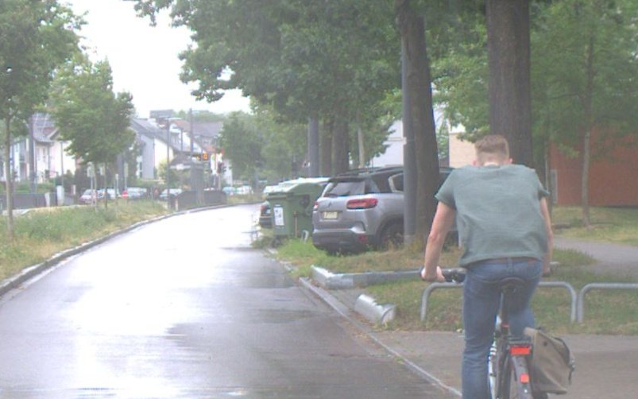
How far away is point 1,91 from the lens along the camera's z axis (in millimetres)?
49846

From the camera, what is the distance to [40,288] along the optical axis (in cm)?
3838

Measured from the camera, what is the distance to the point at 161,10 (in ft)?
216

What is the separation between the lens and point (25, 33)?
137 ft
